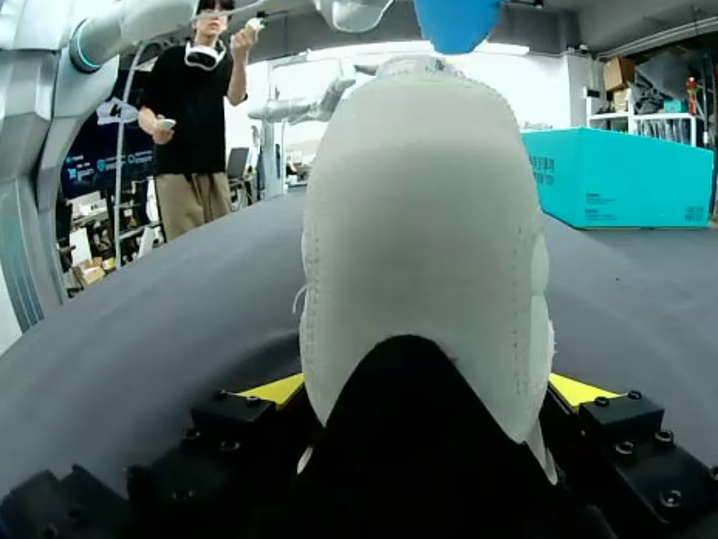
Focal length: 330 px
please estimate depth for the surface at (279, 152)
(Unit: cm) 217.0 centimeters
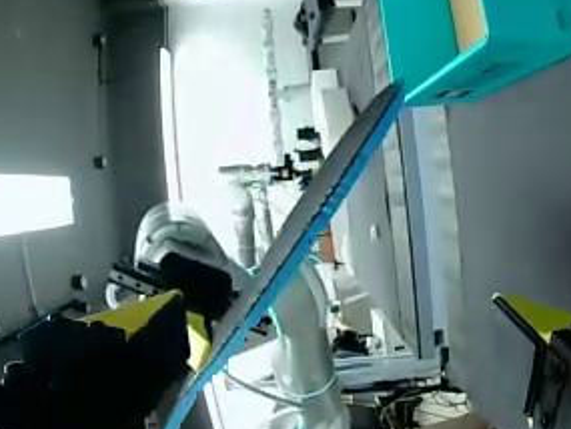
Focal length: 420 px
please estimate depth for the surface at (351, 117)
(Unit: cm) 195.0 centimeters
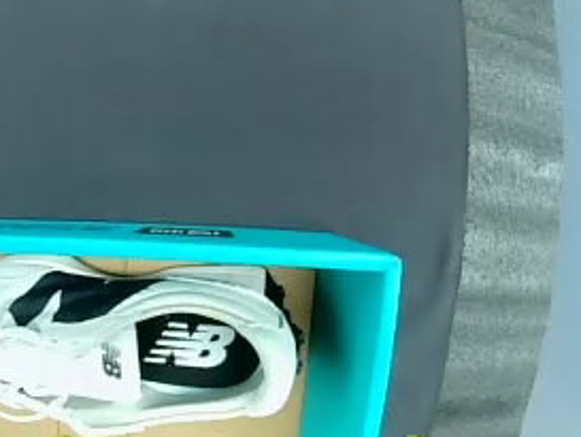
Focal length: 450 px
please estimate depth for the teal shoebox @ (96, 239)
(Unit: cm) 18.8 centimeters
